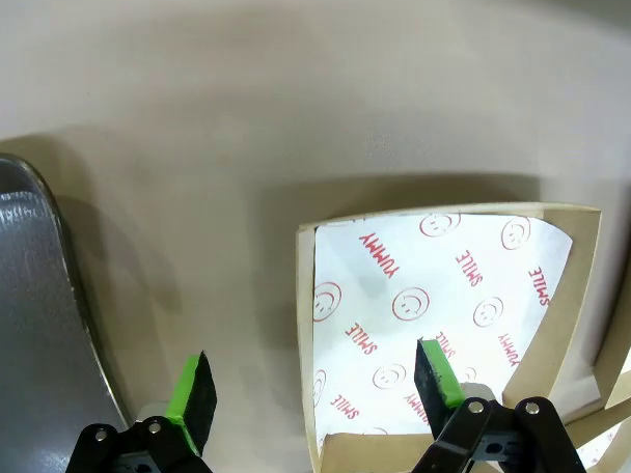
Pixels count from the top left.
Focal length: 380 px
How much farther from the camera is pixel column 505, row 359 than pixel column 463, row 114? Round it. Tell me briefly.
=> Estimated 2 in.
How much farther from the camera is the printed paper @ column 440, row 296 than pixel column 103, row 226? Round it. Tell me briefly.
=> Estimated 1 in.
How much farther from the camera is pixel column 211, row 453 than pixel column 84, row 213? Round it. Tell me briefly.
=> Estimated 2 in.
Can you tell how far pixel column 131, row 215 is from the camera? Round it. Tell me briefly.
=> Roughly 6 in.
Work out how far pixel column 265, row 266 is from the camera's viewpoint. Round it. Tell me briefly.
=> Around 6 in.
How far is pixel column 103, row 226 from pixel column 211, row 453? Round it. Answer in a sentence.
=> It's about 6 in.
